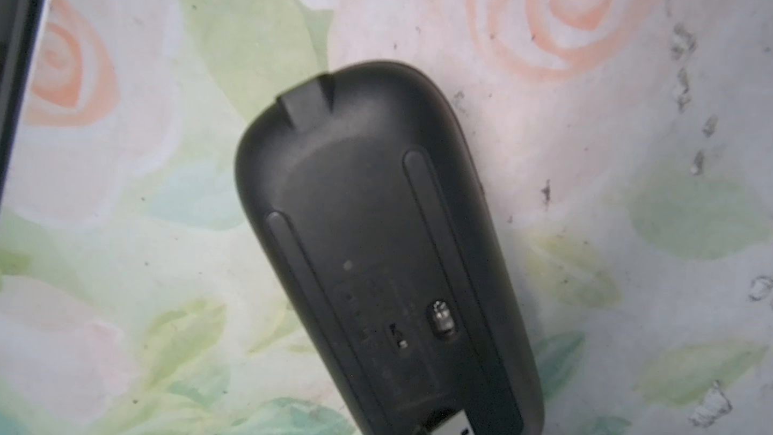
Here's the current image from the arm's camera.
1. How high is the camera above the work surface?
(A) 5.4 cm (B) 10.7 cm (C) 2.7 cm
B
